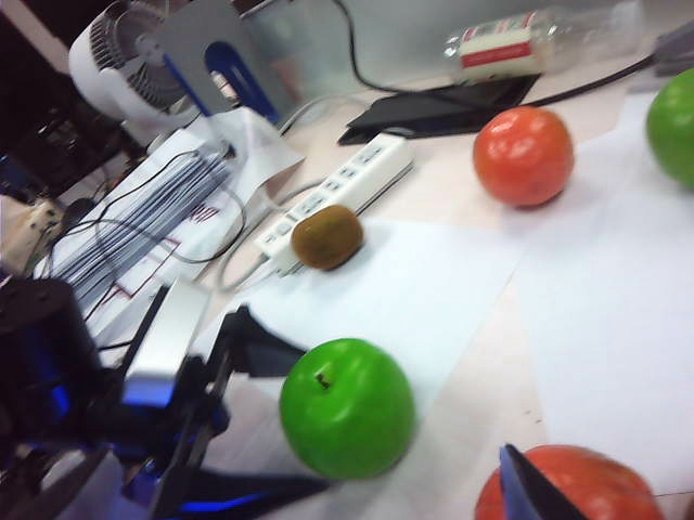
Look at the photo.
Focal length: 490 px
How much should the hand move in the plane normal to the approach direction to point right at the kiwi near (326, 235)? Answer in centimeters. 2.3 cm left, 14.2 cm down
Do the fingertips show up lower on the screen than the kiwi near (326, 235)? yes
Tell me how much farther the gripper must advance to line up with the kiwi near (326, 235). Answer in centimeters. 34.3 cm
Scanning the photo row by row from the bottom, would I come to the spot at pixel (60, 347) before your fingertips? no
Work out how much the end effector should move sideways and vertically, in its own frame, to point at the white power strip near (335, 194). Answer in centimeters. 1.9 cm left, 13.5 cm down
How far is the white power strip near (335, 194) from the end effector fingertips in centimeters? 44.4 cm
